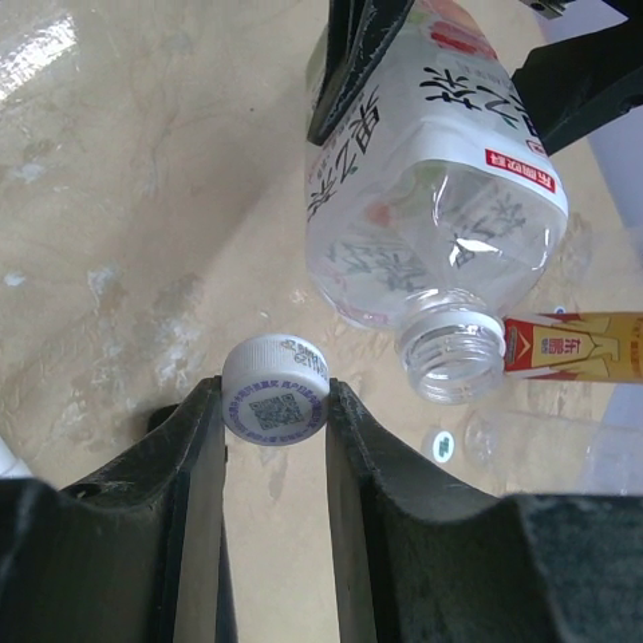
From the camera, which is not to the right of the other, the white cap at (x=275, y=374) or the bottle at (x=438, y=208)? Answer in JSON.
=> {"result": "the white cap"}
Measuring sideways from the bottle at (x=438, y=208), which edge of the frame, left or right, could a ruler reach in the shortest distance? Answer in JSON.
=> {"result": "right"}
